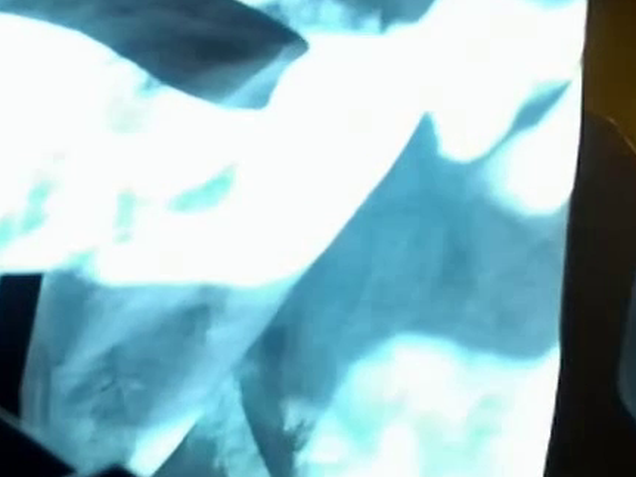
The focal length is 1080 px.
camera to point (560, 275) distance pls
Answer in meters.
Depth: 0.263 m.

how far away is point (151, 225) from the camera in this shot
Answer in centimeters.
Maybe 24.0 cm.

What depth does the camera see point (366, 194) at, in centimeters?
It's 25.8 cm away.

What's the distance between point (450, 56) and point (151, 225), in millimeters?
~76 mm

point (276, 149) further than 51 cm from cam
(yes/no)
No

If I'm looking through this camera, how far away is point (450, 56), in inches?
Its depth is about 9.6 in.

